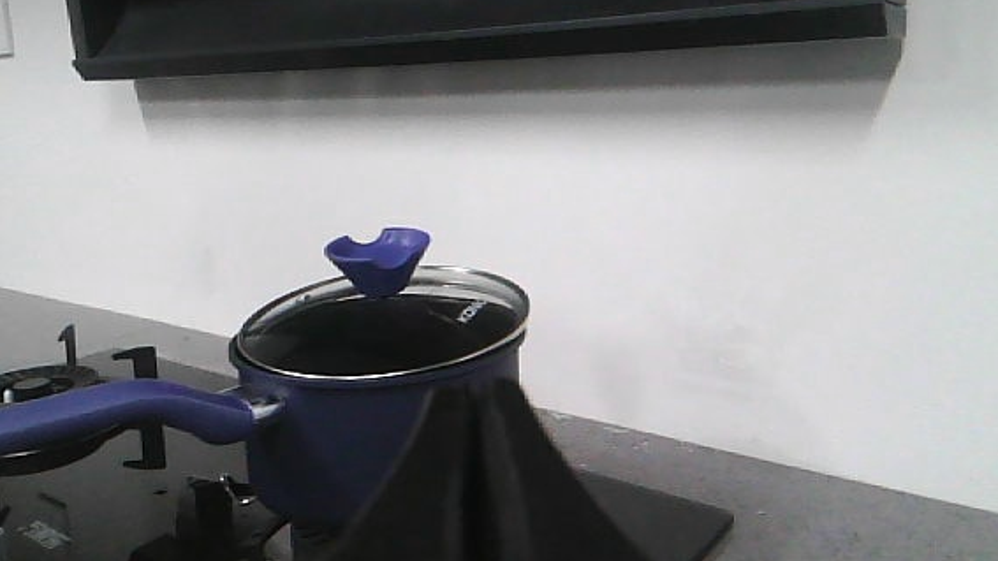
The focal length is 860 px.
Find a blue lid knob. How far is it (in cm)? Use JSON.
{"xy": [377, 266], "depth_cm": 47.2}
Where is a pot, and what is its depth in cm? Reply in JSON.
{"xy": [338, 389], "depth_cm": 42.2}
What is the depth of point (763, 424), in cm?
65.3
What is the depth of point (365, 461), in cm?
42.7
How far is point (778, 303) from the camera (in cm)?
63.0
